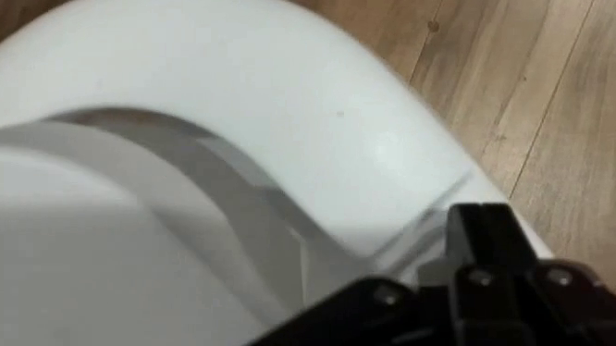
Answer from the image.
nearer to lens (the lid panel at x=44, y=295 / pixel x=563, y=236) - the lid panel at x=44, y=295
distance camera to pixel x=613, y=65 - 0.71 meters
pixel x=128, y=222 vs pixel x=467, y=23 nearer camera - pixel x=128, y=222
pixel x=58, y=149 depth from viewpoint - 0.18 meters
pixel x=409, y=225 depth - 0.17 meters
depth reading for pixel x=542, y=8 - 0.72 meters
